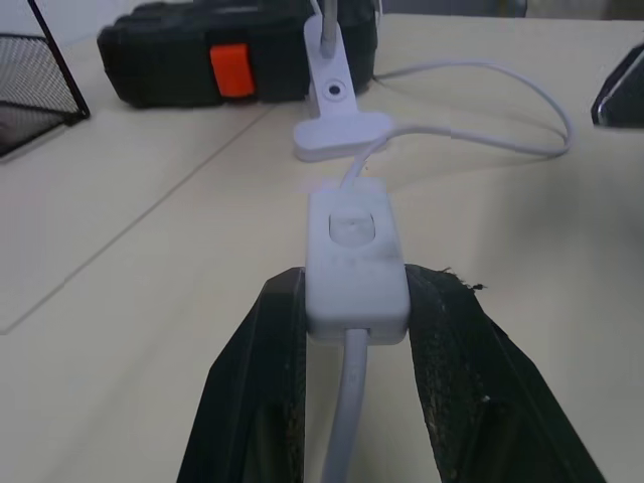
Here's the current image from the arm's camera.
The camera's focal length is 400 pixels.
Prompt: does the spot at (x=290, y=178) exceed 60 cm in distance from the camera
Response: No

Prompt: Now determine: the switch at (x=357, y=267) or the spot at (x=549, y=217), which is farther from the camera?
Response: spot at (x=549, y=217)

Prompt: What's the camera's distance to the spot at (x=184, y=461) (centimeters)?
Response: 5.5

Prompt: camera to the spot at (x=1, y=318) distance pls
Give it in centimeters.
Response: 20.2

Prompt: Depth of the spot at (x=452, y=314) from the viewer (centimeters)?
Response: 7.0

